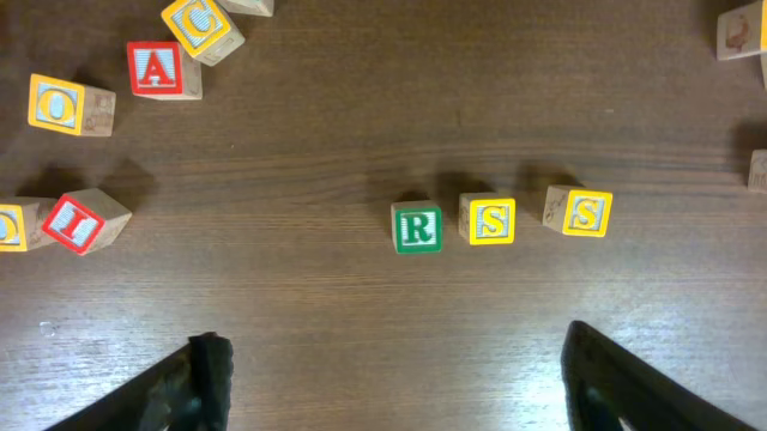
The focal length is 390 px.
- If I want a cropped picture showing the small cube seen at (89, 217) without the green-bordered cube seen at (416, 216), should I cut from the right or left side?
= right
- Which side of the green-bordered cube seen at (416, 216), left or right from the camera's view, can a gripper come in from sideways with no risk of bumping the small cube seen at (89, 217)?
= right
